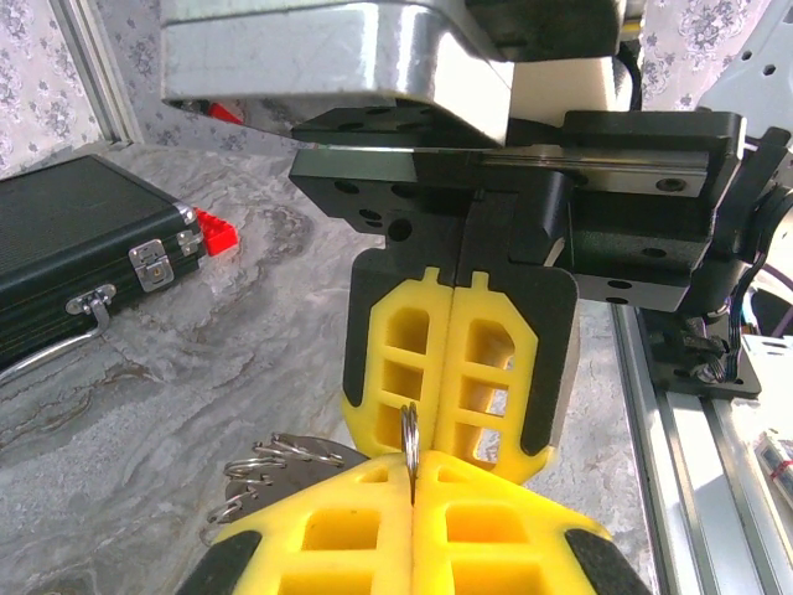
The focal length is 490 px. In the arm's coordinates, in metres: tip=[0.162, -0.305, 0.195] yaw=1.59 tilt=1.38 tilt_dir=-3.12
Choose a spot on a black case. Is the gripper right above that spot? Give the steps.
Black case: at (76, 217)
Spot straight below the gripper: (409, 481)
Gap right in the picture ≈ -0.274 m
Gap up in the picture ≈ 0.302 m
Picture right, in the arm's axes = (cos(yaw), sin(yaw)) = (cos(1.59), sin(1.59)) = (-0.019, 1.000)
Picture up, in the arm's axes = (-sin(yaw), cos(yaw)) = (-1.000, -0.019)
Move = gap right × picture right + gap up × picture up = -0.274 × (-0.019, 1.000) + 0.302 × (-1.000, -0.019) = (-0.297, -0.280) m
Goal = tip + move = (0.162, -0.305) + (-0.297, -0.280) = (-0.135, -0.585) m
Length of the move = √((-0.297)² + (-0.280)²) = 0.408 m
Lined up (within 0.02 m)? 0.408 ≥ 0.02, so no
